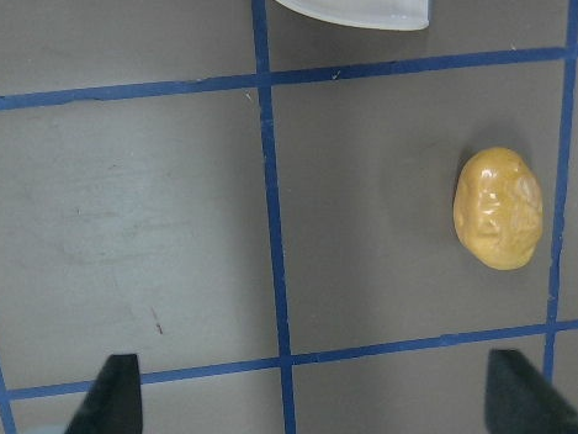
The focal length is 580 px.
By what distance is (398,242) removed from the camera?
1.567ft

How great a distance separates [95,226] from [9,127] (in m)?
0.09

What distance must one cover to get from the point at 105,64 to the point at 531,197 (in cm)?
32.2

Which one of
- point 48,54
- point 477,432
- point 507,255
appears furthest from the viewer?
point 477,432

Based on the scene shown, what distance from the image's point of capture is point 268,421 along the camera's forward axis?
51.0cm

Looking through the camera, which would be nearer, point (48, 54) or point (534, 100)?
point (48, 54)

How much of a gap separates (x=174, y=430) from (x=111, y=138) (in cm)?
25.9

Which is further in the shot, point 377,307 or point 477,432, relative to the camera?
point 477,432

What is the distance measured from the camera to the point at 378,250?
18.79 inches

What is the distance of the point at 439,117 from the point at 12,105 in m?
0.32

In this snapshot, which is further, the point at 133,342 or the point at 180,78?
the point at 133,342

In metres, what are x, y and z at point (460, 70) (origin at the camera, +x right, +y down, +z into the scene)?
(0.131, -0.112, 0.444)

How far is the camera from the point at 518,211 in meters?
0.42

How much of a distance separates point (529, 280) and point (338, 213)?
18.2 centimetres

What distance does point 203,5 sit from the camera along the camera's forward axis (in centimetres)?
40.6

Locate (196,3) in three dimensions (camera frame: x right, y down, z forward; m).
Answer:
(-0.065, -0.151, 0.405)

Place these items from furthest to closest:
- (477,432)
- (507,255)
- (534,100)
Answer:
1. (477,432)
2. (534,100)
3. (507,255)

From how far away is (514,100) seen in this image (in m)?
0.46

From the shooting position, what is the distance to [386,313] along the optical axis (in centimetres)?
49.5

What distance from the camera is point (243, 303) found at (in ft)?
1.56

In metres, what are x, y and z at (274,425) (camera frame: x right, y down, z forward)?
(-0.013, 0.186, 0.512)

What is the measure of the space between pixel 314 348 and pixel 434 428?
0.14 meters

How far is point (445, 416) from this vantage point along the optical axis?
0.53m
